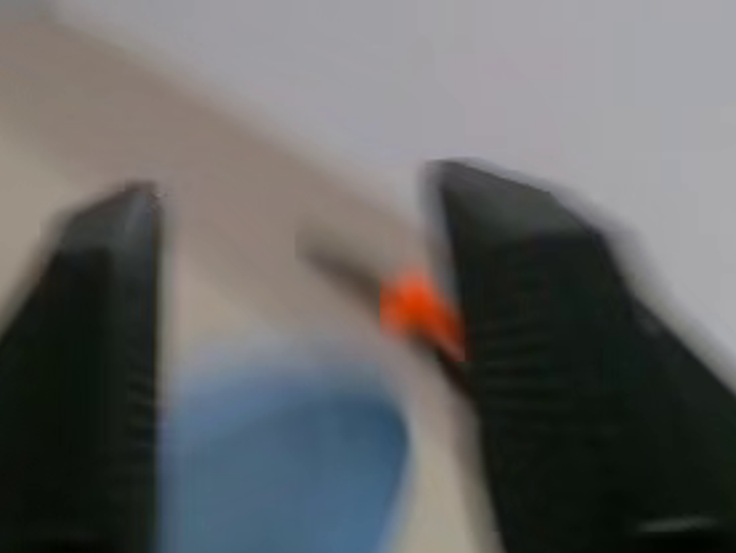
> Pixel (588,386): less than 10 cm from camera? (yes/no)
yes
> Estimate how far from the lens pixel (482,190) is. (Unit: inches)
The depth is 3.5 in.
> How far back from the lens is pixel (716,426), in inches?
Depth: 2.8 in.
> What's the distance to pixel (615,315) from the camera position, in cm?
Looks like 7.5 cm.
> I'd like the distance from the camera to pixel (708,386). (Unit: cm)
It's about 7.3 cm away.
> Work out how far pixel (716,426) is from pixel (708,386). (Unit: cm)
Straight line: 0.3 cm.
